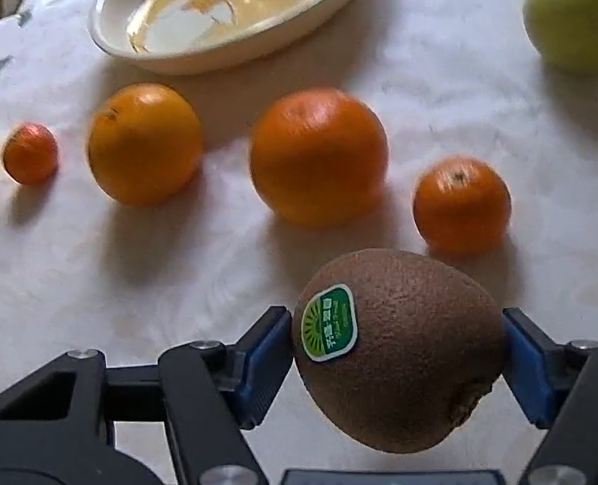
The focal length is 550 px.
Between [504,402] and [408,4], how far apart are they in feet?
0.748

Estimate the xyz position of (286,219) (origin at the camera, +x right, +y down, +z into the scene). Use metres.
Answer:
(-0.005, -0.010, 0.240)

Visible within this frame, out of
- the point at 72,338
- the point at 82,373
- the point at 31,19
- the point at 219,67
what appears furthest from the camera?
the point at 31,19

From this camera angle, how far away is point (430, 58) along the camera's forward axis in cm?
26.8

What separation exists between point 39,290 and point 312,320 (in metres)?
0.194

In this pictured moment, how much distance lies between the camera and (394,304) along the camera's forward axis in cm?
11.5

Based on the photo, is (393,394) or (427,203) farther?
(427,203)

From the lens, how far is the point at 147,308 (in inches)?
9.33

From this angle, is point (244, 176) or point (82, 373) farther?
point (244, 176)

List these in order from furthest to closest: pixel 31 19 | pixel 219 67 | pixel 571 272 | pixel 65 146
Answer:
1. pixel 31 19
2. pixel 65 146
3. pixel 219 67
4. pixel 571 272

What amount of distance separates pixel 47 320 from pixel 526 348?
223 millimetres

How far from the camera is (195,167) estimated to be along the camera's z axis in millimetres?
258

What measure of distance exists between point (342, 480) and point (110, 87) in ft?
1.077

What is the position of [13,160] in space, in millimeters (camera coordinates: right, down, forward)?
(-168, -43, 292)

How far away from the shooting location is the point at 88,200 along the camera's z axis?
0.285m

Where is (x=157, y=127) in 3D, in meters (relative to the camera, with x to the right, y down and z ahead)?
(-0.063, -0.049, 0.238)

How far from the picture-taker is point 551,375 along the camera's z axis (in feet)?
0.302

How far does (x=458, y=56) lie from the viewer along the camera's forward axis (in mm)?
263

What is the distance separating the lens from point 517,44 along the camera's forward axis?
0.256m

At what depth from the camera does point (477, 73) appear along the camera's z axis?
254mm

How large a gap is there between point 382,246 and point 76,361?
0.148 meters

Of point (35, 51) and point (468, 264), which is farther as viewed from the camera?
point (35, 51)
